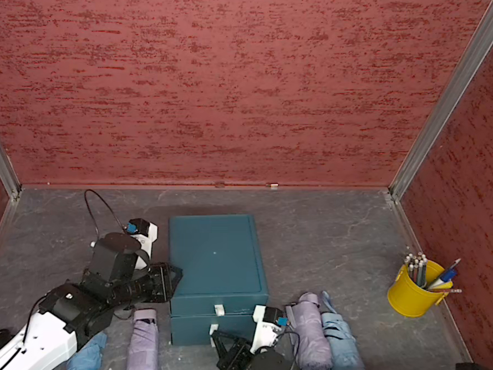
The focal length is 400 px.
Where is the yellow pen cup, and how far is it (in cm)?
(410, 298), 92.1 cm
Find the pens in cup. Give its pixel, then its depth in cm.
(417, 263), 85.5 cm
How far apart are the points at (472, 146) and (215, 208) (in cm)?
65.3
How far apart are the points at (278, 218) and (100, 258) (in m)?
0.703
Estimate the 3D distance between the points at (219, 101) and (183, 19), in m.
0.225
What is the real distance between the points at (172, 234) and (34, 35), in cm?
55.0
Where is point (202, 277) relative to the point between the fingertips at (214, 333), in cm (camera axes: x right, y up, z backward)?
-2.5, 11.6, 3.6
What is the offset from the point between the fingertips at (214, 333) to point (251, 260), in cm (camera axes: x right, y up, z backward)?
7.4, 14.7, 0.4
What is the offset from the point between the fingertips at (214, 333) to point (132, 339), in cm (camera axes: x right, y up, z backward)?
-17.7, -4.0, -9.3
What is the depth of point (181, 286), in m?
0.760
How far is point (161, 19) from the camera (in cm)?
87.0
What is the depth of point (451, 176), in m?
1.034
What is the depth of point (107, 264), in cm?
57.6
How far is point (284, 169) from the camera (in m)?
1.219
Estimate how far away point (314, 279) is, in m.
1.036
